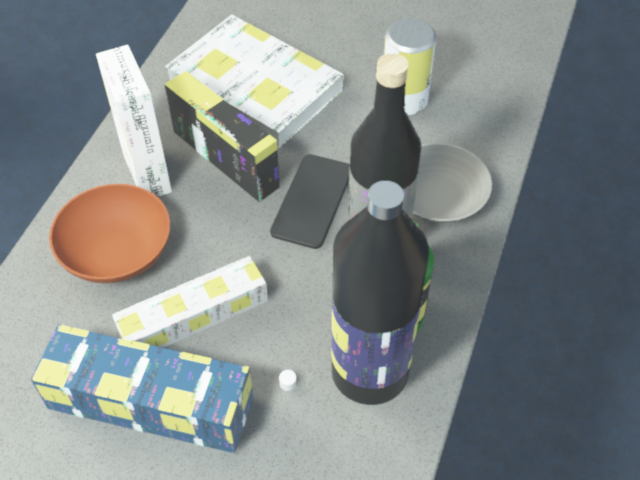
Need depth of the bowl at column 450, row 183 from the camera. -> 1.148m.
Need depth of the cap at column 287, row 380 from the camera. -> 0.967m.
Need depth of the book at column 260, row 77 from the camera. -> 1.228m.
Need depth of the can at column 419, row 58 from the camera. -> 1.139m.
